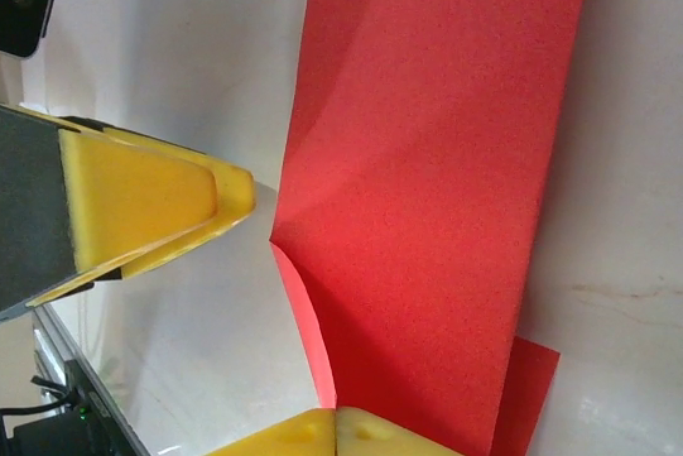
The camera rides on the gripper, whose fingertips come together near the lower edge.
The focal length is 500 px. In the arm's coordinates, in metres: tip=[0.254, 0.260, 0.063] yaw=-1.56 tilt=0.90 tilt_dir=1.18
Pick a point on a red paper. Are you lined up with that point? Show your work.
Red paper: pixel (437, 54)
Going straight down, the gripper lands at: (471, 375)
Gap right in the image: about -0.017 m
Gap up in the image: about 0.078 m
Image right, in the arm's axes = (cos(yaw), sin(yaw)) = (cos(-1.56), sin(-1.56)) = (0.011, -1.000)
Image up, in the arm's axes = (-sin(yaw), cos(yaw)) = (1.000, 0.011)
Move = gap right * image right + gap up * image up = -0.017 * (0.011, -1.000) + 0.078 * (1.000, 0.011) = (0.078, 0.018) m
Goal = tip + move = (0.254, 0.260) + (0.078, 0.018) = (0.332, 0.278) m
Length of the move = sqrt(0.078^2 + 0.018^2) = 0.080 m
Lined up (within 0.02 m)? 0.080 >= 0.02, so no
